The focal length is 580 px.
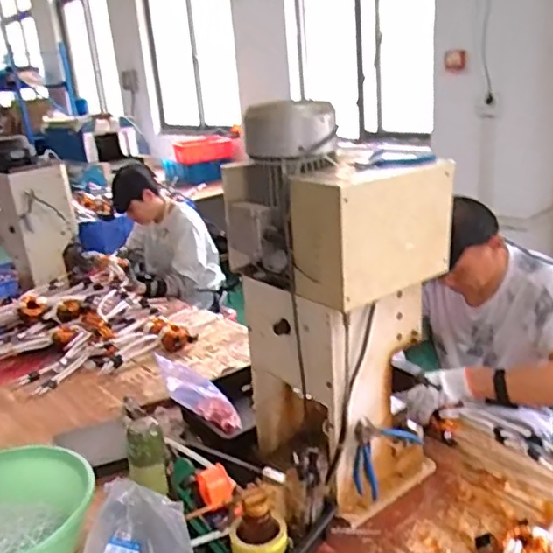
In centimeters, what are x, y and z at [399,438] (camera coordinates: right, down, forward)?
(24.4, 32.2, 115.2)

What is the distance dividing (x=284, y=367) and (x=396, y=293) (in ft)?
0.969

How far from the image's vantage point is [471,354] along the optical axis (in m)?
1.500

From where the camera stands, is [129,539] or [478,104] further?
[478,104]

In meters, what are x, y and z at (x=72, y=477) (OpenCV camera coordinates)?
(-0.397, 0.391, 1.131)

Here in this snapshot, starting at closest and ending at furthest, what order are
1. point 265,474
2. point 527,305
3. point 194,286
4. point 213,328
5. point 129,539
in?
point 129,539, point 265,474, point 527,305, point 213,328, point 194,286

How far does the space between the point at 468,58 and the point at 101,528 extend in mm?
2367

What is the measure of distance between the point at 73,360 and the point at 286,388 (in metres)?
0.772

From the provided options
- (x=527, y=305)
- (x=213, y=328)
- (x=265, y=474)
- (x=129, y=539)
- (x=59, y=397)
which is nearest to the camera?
(x=129, y=539)

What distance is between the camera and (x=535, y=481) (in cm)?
113.7

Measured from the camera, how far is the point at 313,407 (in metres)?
1.262

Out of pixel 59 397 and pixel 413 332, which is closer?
pixel 413 332

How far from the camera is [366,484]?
1.070m

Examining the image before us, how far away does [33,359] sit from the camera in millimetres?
1750

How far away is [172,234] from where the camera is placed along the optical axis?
224.6cm

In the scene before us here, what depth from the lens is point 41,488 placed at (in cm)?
111.3

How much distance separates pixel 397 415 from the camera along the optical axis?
1192 millimetres

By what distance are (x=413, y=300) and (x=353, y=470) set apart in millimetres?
327

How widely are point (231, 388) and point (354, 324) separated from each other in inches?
22.94

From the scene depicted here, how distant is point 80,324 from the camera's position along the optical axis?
185.3 cm

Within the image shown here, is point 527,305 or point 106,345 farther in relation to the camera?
point 106,345

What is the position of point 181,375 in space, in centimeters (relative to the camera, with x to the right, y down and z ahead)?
(-22.1, 23.1, 135.1)

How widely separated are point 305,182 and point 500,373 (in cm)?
63.8
